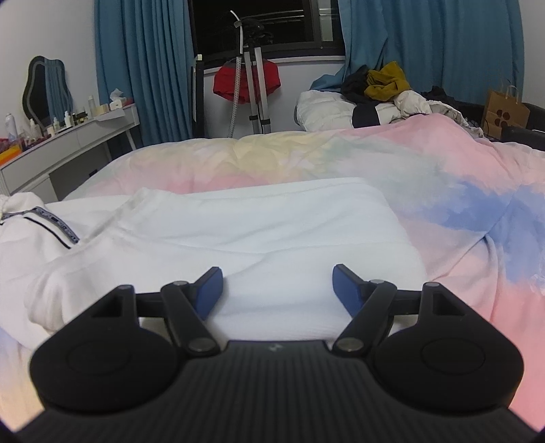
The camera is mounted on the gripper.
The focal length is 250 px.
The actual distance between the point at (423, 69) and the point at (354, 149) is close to 1.284 m.
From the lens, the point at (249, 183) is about 0.390 m away.
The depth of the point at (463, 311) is 0.061 m.
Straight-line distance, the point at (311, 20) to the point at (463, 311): 1.789 m.
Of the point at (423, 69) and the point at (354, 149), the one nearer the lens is the point at (354, 149).
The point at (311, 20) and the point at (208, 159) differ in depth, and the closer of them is the point at (208, 159).
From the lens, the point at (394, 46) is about 1.139 m away.
